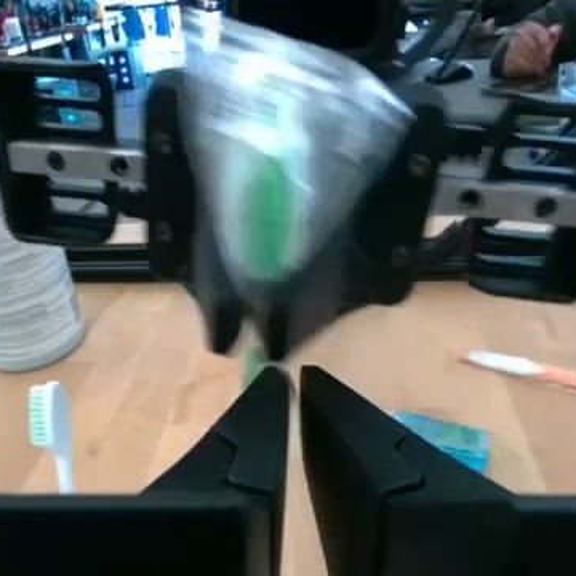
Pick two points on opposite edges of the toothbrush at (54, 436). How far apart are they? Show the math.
Physical span ≈ 1.7 cm
Edges: (31, 438), (71, 436)
Span in pixels = √((71 − 31)² + (438 − 436)²) = 40 px
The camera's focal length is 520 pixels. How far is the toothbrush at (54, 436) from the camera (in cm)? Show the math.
Distance = focal length × physical span ÷ span in pixels = 520 × 1.7 ÷ 40 = 22.1 cm
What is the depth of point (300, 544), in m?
0.33
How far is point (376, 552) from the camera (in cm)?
6.2
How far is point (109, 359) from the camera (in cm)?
51.4
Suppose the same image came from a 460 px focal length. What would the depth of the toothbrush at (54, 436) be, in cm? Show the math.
Distance = focal length × physical span ÷ span in pixels = 460 × 1.7 ÷ 40 = 19.6 cm
